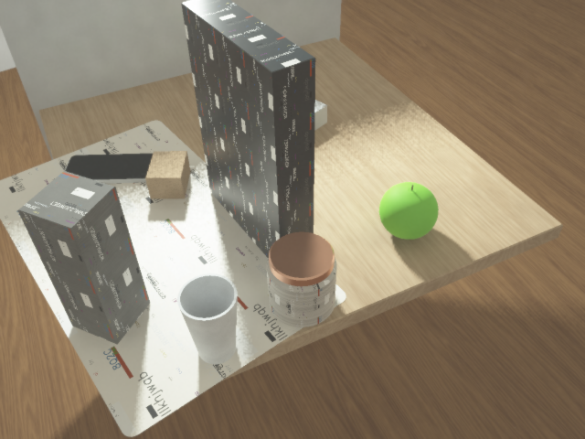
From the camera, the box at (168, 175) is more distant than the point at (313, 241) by 18 cm.
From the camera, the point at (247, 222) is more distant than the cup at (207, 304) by 14 cm.
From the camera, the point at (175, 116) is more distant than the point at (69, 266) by 46 cm.
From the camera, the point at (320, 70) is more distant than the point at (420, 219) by 42 cm.
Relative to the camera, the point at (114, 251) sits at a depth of 65 cm.
